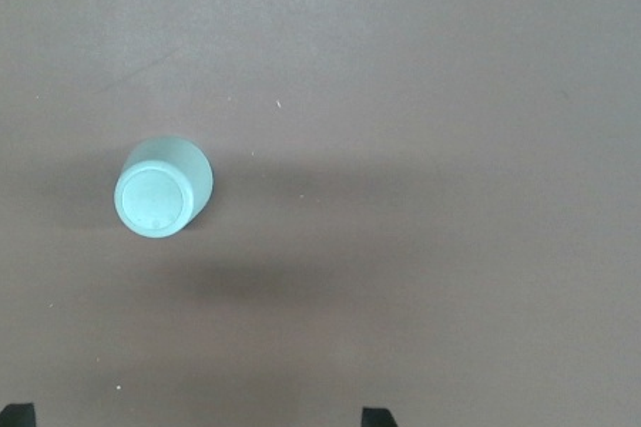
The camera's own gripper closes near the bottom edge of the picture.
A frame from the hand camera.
| the mint green tumbler at (163,188) fingertip range | 23.9 cm |
